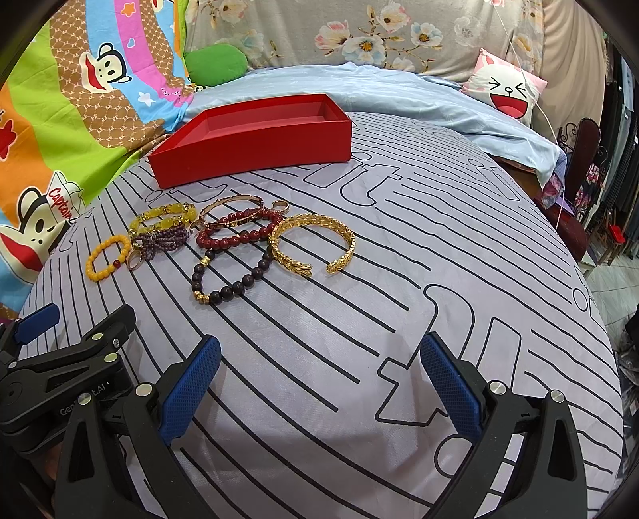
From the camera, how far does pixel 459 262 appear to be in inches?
6.43

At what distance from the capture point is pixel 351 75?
2.550ft

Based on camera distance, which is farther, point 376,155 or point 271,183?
point 376,155

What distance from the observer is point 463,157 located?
0.295m

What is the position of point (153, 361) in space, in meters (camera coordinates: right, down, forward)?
(-0.102, 0.057, 0.119)

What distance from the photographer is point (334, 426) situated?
3.86 inches

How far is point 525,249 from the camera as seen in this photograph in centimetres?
17.0

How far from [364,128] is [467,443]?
1.387 ft

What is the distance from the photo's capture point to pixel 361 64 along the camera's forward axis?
0.951 metres

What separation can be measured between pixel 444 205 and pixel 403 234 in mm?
67

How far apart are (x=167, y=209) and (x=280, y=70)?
3.785 ft

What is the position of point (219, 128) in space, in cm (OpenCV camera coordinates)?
(-19.9, -27.6, 40.2)

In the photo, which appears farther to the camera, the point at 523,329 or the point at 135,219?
the point at 135,219

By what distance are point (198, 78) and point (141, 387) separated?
124.9cm

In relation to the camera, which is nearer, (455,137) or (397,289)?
(397,289)

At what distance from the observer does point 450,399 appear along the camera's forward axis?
0.075 meters

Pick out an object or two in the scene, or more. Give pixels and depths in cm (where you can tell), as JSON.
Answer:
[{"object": "dark brown bead bracelet", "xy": [231, 279]}, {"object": "empty red box", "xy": [255, 153], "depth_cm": 24.1}, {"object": "dark red bead bracelet", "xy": [236, 231]}, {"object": "gold cuff", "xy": [312, 246], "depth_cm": 17.9}, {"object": "pink-and-white face cushion", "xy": [505, 90]}, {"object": "yellow bead bracelet", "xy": [108, 257]}]

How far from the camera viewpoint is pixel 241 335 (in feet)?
0.437
